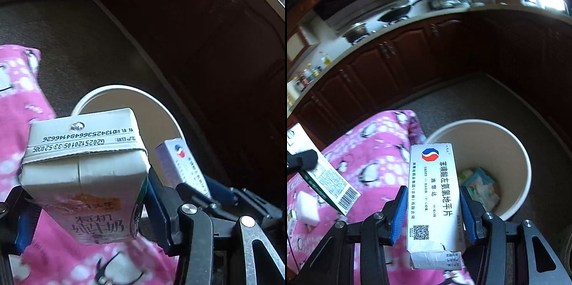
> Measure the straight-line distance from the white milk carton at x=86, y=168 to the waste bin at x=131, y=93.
398 millimeters
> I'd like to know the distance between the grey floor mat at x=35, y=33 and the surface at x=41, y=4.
299 millimeters
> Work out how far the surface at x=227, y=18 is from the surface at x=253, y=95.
350 millimeters
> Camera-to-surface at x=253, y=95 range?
836 millimeters
